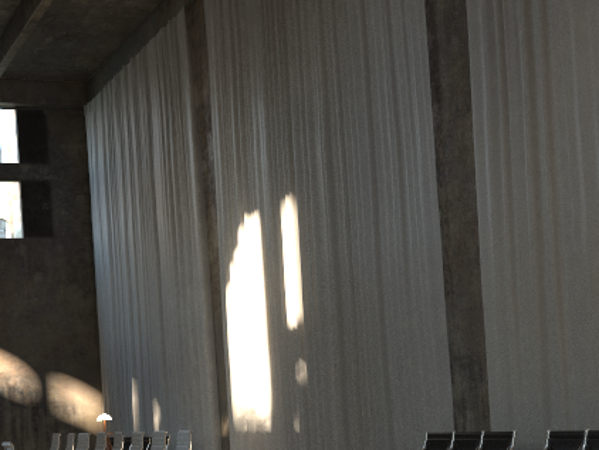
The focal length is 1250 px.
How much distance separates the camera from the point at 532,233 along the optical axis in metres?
13.1

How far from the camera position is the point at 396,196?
15995 millimetres

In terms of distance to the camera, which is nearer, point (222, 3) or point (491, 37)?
point (491, 37)

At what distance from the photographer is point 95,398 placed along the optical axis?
30.3 metres

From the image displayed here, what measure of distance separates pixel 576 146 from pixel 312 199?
6383 mm

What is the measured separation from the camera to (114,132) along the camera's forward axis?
92.7 ft

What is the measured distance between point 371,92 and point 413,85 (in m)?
1.22

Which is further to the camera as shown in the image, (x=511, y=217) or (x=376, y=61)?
(x=376, y=61)

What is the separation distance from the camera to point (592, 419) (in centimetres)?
1213

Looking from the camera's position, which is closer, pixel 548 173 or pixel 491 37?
pixel 548 173

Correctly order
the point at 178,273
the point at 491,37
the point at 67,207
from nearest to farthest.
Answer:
the point at 491,37 < the point at 178,273 < the point at 67,207

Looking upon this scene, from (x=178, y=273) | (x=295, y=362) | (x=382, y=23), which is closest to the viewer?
(x=382, y=23)

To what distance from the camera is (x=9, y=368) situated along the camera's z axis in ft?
97.3

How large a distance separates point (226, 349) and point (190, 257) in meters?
2.48

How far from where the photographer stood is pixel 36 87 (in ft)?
101

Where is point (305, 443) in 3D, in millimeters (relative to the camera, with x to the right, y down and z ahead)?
(91, 3278, 18540)

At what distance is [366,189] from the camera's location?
16813 mm

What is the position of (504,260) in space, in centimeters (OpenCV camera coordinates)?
(227, 39, 1372)

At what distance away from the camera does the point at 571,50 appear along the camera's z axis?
41.4ft

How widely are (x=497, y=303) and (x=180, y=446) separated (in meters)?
3.85

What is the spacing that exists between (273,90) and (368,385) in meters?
5.45

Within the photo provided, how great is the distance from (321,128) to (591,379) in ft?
23.3

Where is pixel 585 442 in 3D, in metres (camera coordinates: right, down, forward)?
(2.58, 1.95, 10.97)
